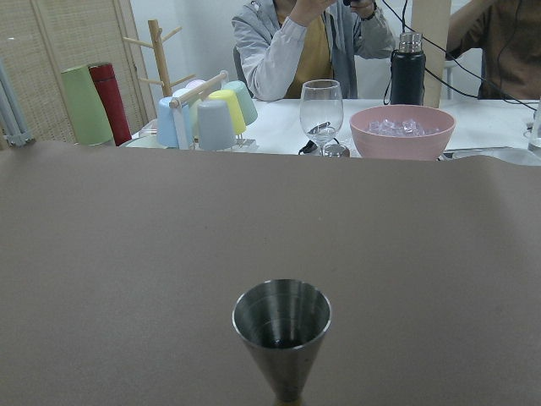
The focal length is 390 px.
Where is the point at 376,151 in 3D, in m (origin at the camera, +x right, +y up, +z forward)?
(0.192, 0.097, 0.716)

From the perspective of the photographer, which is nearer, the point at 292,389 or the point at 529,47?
the point at 292,389

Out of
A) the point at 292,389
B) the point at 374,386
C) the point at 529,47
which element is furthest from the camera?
the point at 529,47

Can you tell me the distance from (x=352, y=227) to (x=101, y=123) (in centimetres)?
60.6

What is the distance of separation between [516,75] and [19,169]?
1503 millimetres

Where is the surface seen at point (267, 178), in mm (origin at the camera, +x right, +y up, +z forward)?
(-5, 40, 575)

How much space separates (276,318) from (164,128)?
25.01 inches

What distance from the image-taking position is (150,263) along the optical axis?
419 mm

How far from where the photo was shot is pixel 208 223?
478 millimetres

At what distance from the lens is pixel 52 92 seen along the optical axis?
4.864ft

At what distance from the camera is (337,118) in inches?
26.21

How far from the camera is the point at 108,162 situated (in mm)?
671

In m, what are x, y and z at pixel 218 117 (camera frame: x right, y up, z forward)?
(-0.097, 0.163, 0.727)

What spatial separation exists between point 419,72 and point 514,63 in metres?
0.734

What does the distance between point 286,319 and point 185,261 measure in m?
0.227

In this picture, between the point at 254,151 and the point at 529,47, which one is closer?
the point at 254,151

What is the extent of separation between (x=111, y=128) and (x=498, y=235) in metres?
0.784

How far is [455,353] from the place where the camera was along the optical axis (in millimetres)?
293

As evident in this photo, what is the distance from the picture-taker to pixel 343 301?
348 millimetres

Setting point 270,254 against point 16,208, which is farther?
point 16,208

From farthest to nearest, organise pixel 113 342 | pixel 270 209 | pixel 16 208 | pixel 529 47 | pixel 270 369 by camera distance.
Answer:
pixel 529 47 > pixel 16 208 > pixel 270 209 > pixel 113 342 > pixel 270 369

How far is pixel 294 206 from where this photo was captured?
49.7 centimetres

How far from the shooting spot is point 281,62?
3.967 ft
